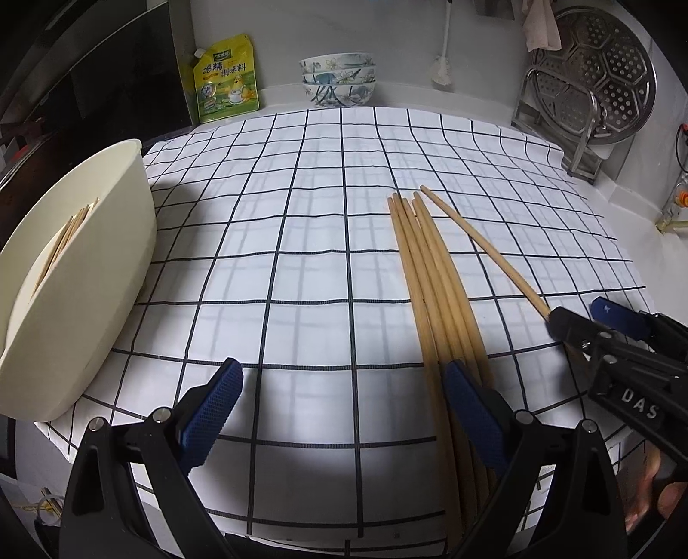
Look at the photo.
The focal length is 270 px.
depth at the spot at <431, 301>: 14.2 cm
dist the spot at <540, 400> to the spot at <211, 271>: 21.9 cm
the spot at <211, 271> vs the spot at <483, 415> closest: the spot at <483, 415>
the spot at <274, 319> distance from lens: 14.0 cm
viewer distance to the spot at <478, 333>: 13.1 cm
